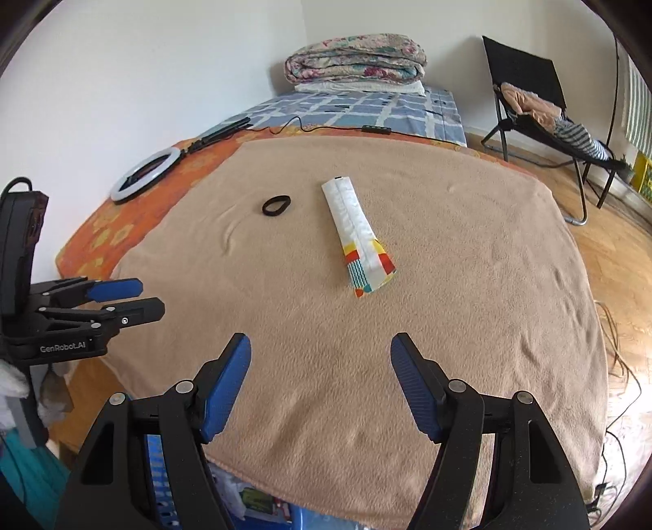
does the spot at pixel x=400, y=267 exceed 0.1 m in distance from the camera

yes

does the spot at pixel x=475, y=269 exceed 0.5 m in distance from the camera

no

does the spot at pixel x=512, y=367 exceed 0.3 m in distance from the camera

no

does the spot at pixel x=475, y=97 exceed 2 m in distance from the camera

no

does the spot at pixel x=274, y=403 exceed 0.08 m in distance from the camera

yes

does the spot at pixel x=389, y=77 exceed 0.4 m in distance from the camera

yes

